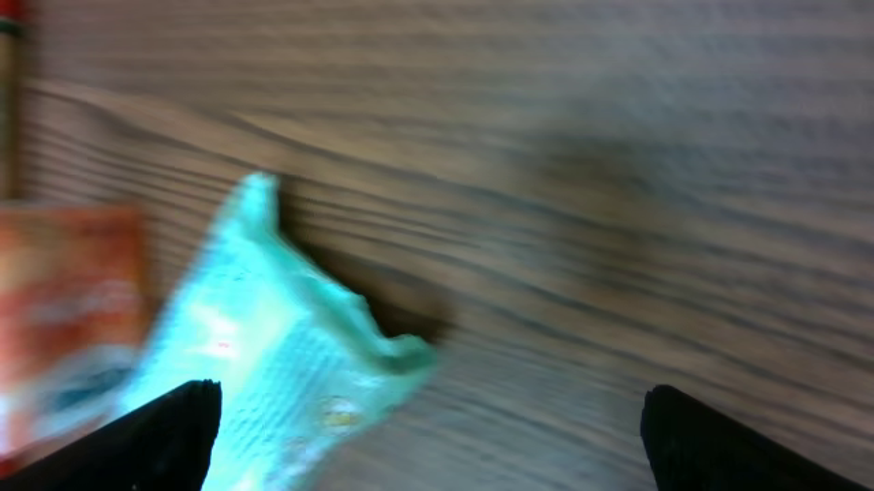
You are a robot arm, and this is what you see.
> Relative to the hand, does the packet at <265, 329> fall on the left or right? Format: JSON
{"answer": "left"}
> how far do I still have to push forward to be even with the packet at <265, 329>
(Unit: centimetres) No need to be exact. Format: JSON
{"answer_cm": 3}
